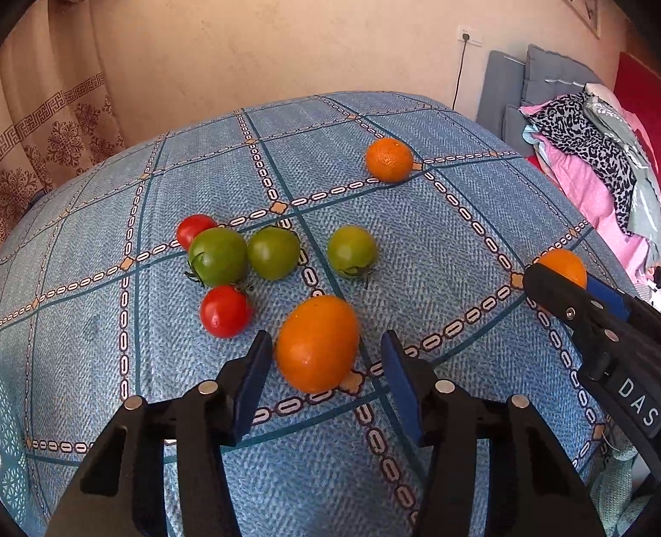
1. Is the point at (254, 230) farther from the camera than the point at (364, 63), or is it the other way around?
the point at (364, 63)
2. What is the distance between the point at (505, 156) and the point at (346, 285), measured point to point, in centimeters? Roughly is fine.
27 centimetres
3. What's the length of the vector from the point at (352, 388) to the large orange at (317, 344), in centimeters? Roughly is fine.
4 centimetres
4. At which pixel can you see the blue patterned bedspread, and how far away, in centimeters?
(435, 247), 16 centimetres
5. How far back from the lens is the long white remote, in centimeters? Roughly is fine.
No long white remote in view, so I can't say.
